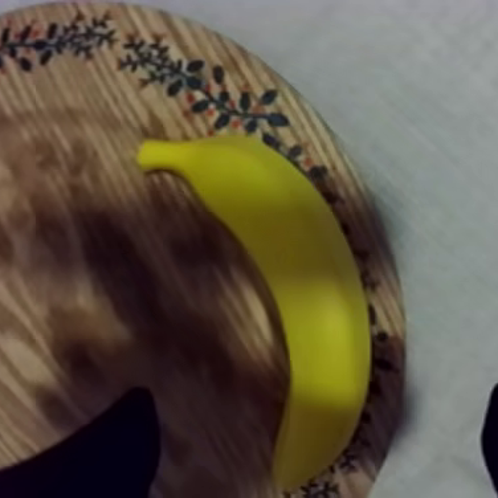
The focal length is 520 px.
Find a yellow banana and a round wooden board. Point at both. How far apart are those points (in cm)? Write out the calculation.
Yellow banana: at (303, 285), depth ≈ 20.1 cm
Round wooden board: at (13, 265), depth ≈ 21.4 cm
Difference across the image ≈ 13.8 cm
Depth difference = 21.4 - 20.1 = 1.3 cm
Distance = √(difference across the image² + depth difference²) = √(13.8² + 1.3²) = 13.9 cm
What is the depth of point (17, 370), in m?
0.218
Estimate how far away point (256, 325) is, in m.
0.226
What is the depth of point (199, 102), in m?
0.214
